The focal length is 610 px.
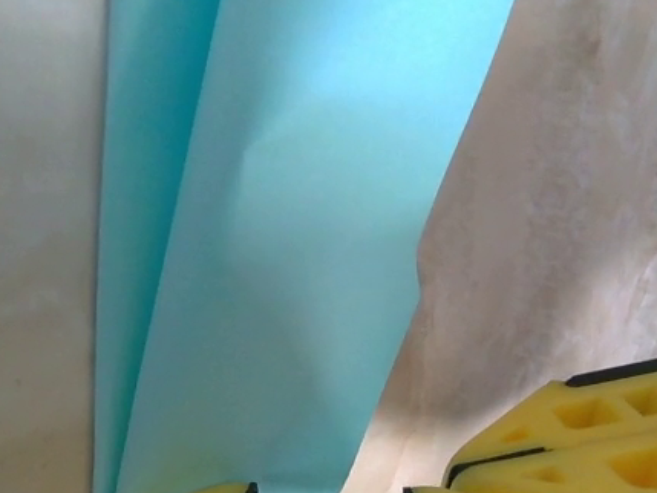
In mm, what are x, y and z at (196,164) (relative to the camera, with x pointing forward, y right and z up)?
(79, -17, 11)

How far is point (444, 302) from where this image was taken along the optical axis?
0.13m

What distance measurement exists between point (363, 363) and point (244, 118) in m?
0.04

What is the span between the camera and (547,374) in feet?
0.60

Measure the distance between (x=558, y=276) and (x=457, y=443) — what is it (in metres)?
0.06

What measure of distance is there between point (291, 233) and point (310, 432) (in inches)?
1.32

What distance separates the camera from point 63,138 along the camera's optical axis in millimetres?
69

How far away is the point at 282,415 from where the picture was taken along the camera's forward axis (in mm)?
93

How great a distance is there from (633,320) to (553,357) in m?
0.08

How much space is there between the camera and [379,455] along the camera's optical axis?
0.402 ft

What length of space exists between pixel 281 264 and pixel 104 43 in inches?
1.41

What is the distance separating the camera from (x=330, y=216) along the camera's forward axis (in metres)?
0.09

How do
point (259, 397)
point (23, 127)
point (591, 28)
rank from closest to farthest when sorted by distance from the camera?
point (23, 127), point (259, 397), point (591, 28)

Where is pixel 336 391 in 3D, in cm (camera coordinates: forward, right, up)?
(9.7, 0.1, -2.4)

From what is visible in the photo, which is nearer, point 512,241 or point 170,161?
point 170,161

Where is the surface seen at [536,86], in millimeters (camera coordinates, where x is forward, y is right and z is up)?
(154, 52, 40)

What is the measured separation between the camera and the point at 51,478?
7.1 centimetres

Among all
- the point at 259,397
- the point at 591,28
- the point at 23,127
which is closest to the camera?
the point at 23,127

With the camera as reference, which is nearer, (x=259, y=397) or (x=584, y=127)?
(x=259, y=397)

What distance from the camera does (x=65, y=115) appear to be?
6.9 cm

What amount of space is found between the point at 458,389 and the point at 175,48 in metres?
0.10

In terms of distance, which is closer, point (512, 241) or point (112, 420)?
point (112, 420)

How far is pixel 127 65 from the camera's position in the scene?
0.243ft
